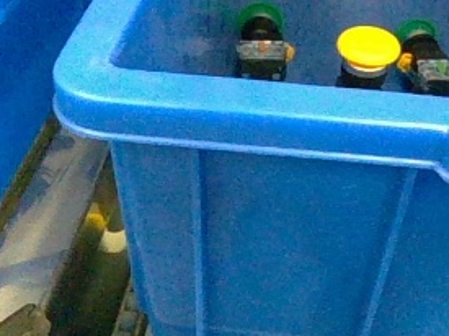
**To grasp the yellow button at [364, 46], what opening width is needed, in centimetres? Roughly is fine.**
4 cm.

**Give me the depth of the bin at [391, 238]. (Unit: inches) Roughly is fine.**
8 in.

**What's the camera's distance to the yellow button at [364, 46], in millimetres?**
420 mm.

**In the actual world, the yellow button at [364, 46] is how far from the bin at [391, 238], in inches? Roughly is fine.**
9 in.

